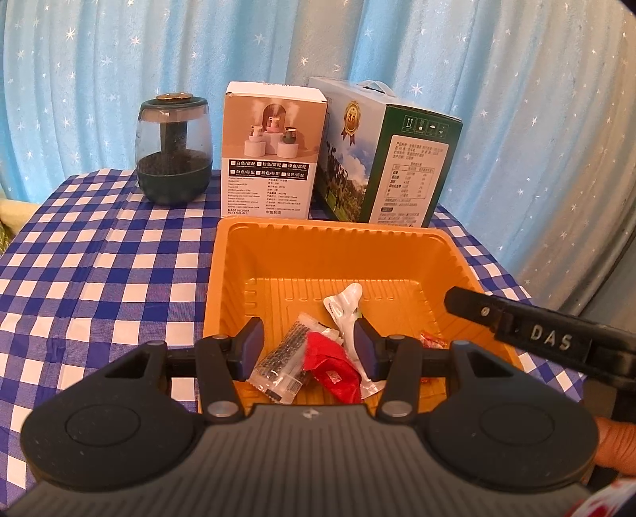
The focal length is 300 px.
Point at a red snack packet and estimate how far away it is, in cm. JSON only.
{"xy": [328, 361], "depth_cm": 21.4}
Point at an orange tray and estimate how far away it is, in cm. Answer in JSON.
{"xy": [274, 270], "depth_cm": 32.6}
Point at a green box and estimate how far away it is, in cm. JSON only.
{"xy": [387, 151], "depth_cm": 32.3}
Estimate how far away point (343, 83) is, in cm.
42.4
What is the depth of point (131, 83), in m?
0.547
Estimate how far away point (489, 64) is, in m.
0.519
